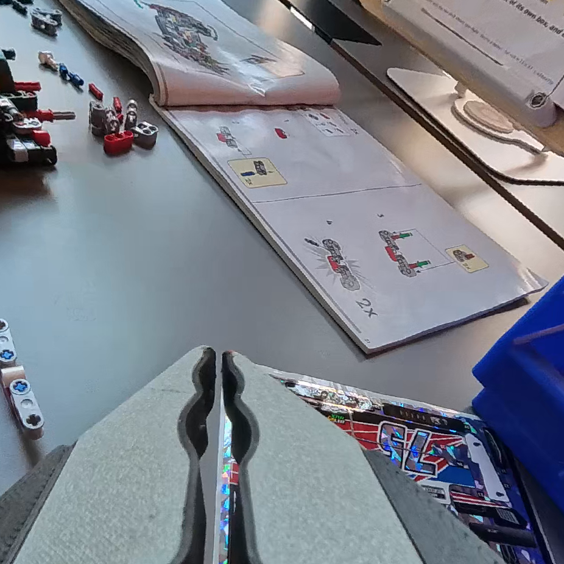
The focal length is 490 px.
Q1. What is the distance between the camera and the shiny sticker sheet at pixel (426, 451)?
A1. Around 9.6 inches.

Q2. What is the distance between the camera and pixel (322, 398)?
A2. Around 9.7 inches.

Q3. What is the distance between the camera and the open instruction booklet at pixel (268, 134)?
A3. Around 17.1 inches.

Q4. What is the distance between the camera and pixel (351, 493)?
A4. Around 3.2 inches.

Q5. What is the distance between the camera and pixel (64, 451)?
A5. Around 3.3 inches.

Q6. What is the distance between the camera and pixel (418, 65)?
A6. Around 29.8 inches.

